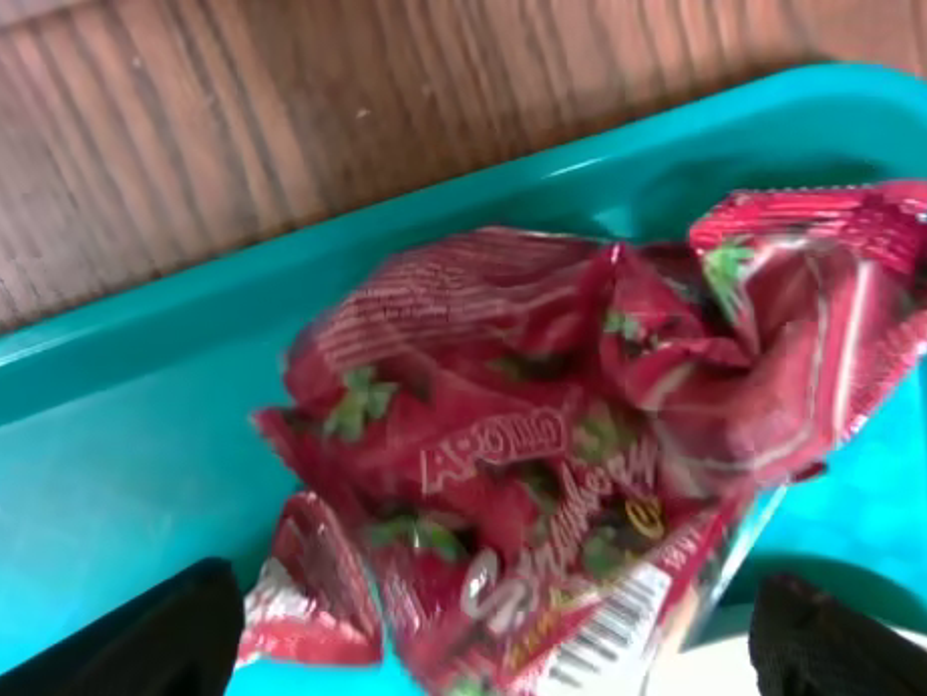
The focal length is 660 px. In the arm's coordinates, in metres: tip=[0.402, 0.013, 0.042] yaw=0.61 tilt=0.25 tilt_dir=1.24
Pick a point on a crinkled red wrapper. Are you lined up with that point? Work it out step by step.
Crinkled red wrapper: pixel (562, 391)
Spot straight below the gripper: (492, 595)
Offset right in the image ≈ 0.014 m
Offset up in the image ≈ 0.025 m
Image right, in the arm's axes = (cos(yaw), sin(yaw)) = (cos(0.61), sin(0.61)) = (0.820, 0.573)
Image up, in the arm's axes = (-sin(yaw), cos(yaw)) = (-0.573, 0.820)
Move = offset right × image right + offset up × image up = 0.014 × (0.820, 0.573) + 0.025 × (-0.573, 0.820) = (-0.003, 0.029) m
Goal = tip + move = (0.402, 0.013) + (-0.003, 0.029) = (0.399, 0.042) m
Length of the move = √((-0.003)² + 0.029²) = 0.029 m
Lined up (within 0.02 m)? 0.029 ≥ 0.02, so no
